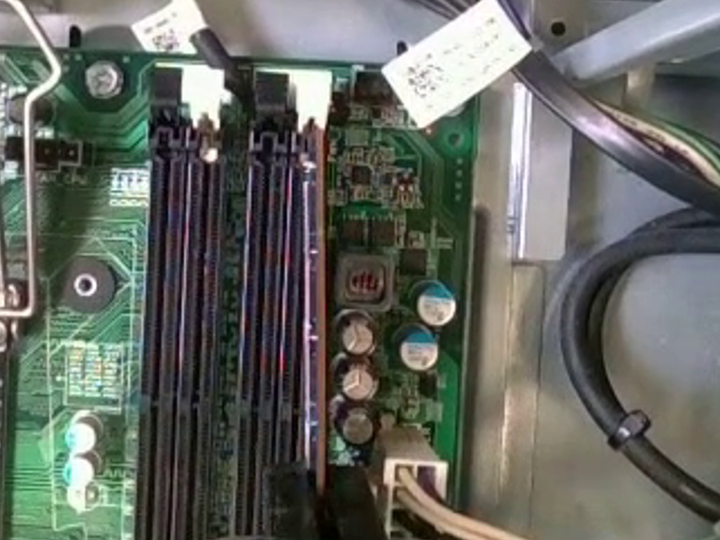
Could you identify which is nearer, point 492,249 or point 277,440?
point 277,440

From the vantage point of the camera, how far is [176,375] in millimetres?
183

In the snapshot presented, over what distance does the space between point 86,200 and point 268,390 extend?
55mm

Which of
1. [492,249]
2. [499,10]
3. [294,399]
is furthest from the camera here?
[492,249]

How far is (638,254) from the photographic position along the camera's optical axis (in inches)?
8.02

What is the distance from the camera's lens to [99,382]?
18.6cm

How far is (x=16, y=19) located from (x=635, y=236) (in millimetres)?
143

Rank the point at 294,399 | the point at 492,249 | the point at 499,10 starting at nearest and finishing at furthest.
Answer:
1. the point at 499,10
2. the point at 294,399
3. the point at 492,249

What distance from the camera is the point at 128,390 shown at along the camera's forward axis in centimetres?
18.7

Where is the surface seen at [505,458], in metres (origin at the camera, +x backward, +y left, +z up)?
(-0.208, -0.032, -0.042)

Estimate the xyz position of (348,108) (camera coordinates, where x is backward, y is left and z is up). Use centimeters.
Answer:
(-18.3, 0.3, 3.3)

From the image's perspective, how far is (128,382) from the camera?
187 mm

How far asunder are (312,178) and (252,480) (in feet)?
0.207

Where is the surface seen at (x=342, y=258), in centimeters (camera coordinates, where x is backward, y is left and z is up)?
(-18.5, 0.4, 0.2)

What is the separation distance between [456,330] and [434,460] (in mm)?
32

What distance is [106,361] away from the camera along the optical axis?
0.186m

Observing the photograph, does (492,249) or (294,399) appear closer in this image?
(294,399)

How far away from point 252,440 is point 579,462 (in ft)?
0.256

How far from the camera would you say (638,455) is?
0.191 m

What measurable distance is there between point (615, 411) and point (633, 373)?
2.2 centimetres

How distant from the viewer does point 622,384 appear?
213 mm

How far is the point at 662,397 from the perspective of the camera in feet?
0.703

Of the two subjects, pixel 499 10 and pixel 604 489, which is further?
pixel 604 489
